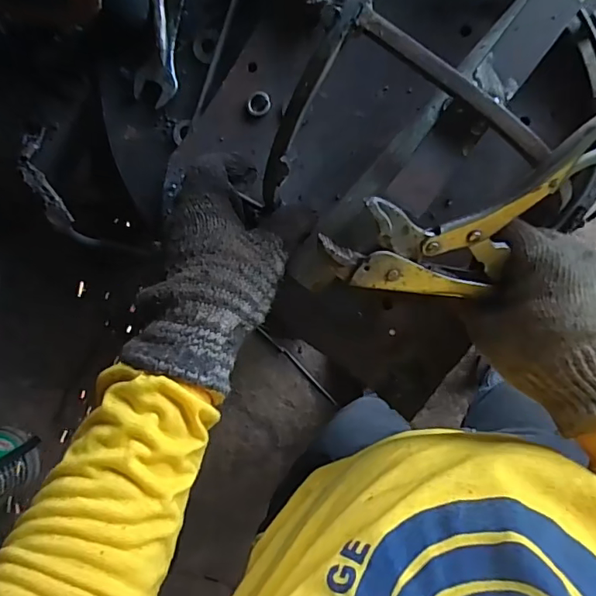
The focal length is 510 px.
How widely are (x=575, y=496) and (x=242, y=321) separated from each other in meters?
0.201

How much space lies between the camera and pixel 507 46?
27.8 centimetres

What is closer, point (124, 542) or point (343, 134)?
point (124, 542)

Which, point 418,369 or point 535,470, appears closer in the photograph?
point 535,470

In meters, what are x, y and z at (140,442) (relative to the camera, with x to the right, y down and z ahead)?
(-0.088, 0.081, 0.282)

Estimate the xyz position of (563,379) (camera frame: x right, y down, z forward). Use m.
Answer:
(0.151, 0.046, 0.297)

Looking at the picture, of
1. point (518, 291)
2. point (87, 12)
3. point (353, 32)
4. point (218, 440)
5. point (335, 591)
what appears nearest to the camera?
point (335, 591)

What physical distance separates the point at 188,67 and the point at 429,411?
104.7 centimetres

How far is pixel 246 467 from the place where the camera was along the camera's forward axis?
1.298 metres

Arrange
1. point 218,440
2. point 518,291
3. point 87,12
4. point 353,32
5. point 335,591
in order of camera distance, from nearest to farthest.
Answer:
point 335,591
point 353,32
point 518,291
point 87,12
point 218,440

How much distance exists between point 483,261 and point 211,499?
1.142m

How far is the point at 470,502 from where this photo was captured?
0.261 meters

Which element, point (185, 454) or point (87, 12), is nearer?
point (185, 454)

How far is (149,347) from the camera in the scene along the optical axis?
29.5cm

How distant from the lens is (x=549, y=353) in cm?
29.9

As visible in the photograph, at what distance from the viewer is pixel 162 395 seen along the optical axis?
287 millimetres

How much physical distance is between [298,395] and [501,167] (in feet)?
3.154

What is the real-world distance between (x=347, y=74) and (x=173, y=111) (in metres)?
0.153

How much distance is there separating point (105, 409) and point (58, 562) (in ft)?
0.253

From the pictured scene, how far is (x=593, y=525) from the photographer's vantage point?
25.6 centimetres

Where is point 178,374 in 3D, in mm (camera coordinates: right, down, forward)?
(-68, 43, 288)

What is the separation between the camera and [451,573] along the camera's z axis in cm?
23.2

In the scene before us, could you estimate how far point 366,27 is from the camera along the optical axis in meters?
0.268
